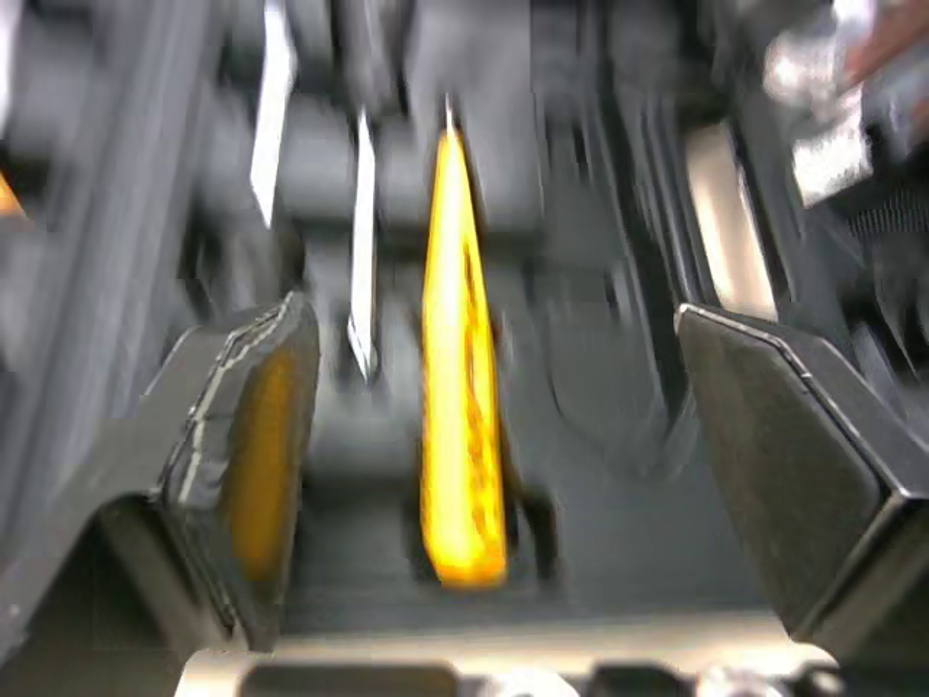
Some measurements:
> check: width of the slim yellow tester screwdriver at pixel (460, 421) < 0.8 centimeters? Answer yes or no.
no
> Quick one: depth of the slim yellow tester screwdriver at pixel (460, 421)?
roughly 12.9 centimeters
